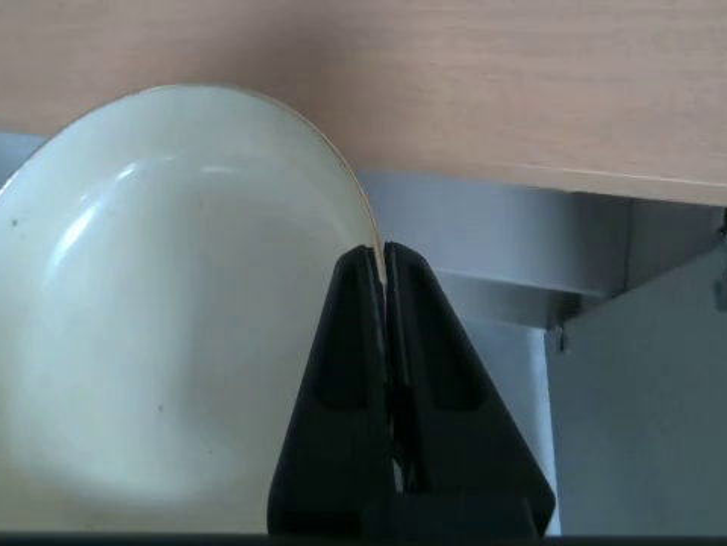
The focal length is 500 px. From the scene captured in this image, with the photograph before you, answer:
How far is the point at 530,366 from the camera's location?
35.33 inches

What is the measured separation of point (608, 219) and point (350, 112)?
0.413m

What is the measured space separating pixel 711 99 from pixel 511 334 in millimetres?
760

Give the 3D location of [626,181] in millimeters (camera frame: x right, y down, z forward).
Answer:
(98, -34, 189)

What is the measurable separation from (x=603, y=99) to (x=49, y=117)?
25.3cm

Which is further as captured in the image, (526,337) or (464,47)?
(526,337)

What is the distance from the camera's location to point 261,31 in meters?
0.226

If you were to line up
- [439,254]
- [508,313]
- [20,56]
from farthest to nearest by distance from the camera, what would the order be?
[508,313] > [439,254] > [20,56]

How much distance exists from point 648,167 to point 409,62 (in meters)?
0.102

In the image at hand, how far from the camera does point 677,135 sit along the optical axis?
0.616 feet

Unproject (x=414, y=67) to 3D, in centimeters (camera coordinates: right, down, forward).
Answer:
(2.1, -8.7, 21.2)

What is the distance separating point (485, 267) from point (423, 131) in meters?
0.359

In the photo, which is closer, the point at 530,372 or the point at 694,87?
the point at 694,87

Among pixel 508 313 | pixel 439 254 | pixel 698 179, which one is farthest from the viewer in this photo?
pixel 508 313

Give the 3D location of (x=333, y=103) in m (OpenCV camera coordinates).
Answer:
(-0.013, -0.073, 0.216)

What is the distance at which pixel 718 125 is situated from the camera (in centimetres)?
18.6

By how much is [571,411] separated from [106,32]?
26.17 inches

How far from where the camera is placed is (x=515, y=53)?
0.206 metres

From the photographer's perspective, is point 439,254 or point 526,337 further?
point 526,337

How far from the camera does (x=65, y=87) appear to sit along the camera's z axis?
0.242 metres

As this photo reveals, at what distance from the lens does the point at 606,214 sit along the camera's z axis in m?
0.534

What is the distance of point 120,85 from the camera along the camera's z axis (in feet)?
0.773

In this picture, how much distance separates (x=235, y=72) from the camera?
22.6cm
